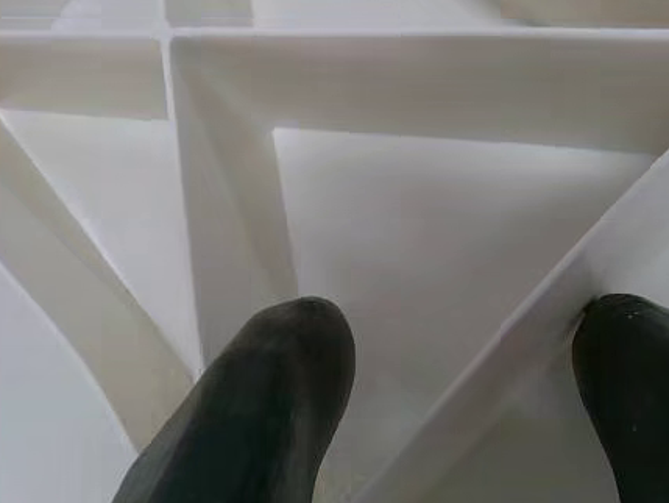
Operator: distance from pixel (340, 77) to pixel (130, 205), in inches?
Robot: roughly 2.4 in
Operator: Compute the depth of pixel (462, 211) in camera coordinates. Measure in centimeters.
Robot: roughly 12.2 cm
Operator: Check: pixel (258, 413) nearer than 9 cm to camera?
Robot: yep
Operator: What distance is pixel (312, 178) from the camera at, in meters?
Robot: roughly 0.140 m
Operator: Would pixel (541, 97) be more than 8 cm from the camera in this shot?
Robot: yep
